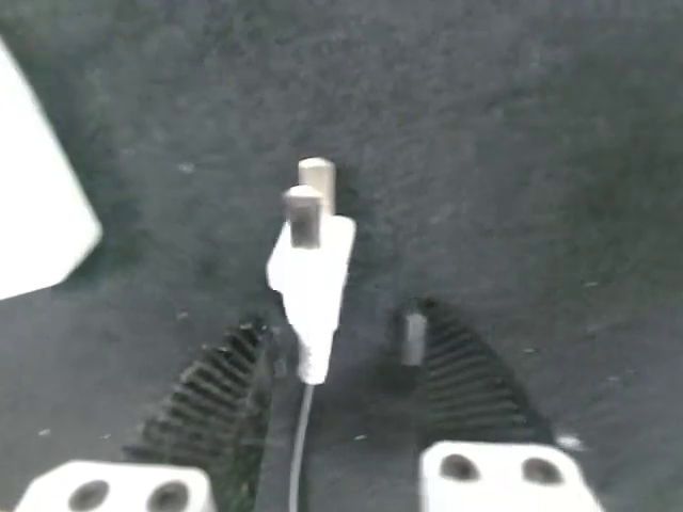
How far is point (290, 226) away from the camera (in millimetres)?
100

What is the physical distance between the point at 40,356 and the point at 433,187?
0.339 feet

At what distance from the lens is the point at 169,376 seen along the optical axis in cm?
12.3

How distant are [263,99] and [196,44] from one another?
0.015 m

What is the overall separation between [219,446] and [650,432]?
119 mm

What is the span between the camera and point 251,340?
10.9 centimetres

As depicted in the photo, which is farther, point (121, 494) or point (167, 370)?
point (167, 370)

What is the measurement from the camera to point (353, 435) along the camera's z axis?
13.2 cm

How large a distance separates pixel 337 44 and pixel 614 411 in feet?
0.382

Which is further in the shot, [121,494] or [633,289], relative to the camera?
[633,289]

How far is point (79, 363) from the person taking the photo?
12.1 cm

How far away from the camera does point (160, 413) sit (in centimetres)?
8.6

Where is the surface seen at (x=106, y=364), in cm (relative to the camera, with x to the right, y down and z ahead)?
(-5.7, 2.9, 12.1)

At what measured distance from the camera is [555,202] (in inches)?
4.09

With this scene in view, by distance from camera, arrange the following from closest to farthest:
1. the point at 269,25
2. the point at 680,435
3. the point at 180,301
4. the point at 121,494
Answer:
the point at 121,494 → the point at 269,25 → the point at 180,301 → the point at 680,435

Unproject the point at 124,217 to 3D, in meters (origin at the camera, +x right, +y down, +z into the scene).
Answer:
(-0.045, -0.007, 0.105)

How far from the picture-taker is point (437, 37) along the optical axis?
9.0cm

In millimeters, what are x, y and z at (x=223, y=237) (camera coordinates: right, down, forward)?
(-25, -3, 107)

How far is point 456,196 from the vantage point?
103 mm

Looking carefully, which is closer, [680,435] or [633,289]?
[633,289]

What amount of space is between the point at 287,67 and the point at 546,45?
4.9cm

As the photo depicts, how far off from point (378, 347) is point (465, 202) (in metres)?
0.042

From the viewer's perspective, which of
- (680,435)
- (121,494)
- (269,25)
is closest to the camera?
(121,494)
